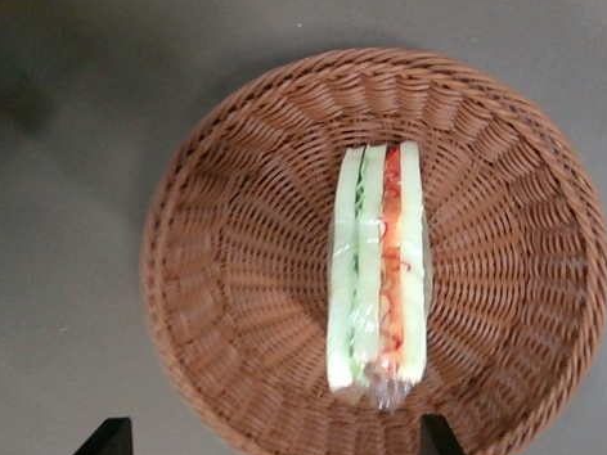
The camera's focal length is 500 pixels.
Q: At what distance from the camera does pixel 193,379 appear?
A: 0.339 meters
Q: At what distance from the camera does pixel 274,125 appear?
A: 0.316 meters
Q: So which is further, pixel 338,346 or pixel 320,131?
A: pixel 320,131
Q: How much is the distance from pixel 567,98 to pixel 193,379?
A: 0.313 meters
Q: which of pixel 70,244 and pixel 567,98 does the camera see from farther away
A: pixel 70,244
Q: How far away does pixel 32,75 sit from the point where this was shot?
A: 0.362 meters
